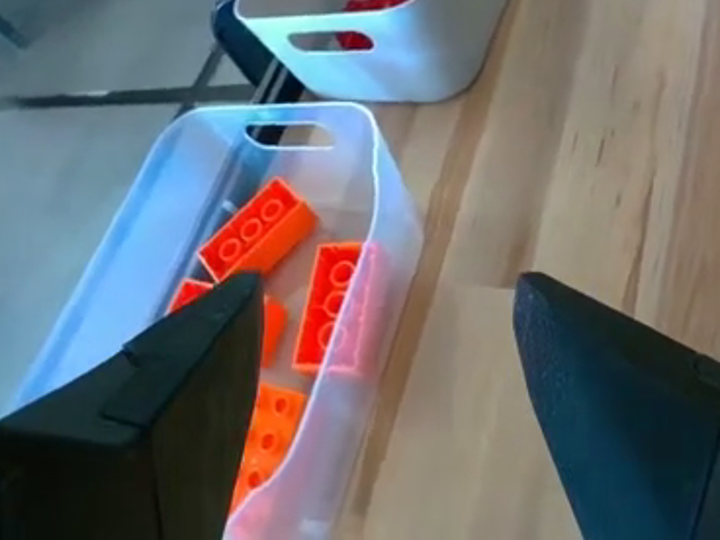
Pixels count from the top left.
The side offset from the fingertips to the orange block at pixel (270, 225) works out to 5 centimetres left.
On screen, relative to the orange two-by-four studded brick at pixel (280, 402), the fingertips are higher.
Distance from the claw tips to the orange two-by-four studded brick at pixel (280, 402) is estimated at 20 centimetres.
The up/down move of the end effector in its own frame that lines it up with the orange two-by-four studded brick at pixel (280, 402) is 13 centimetres down.
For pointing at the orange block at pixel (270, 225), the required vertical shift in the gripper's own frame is down.
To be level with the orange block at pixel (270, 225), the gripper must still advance 23 centimetres.
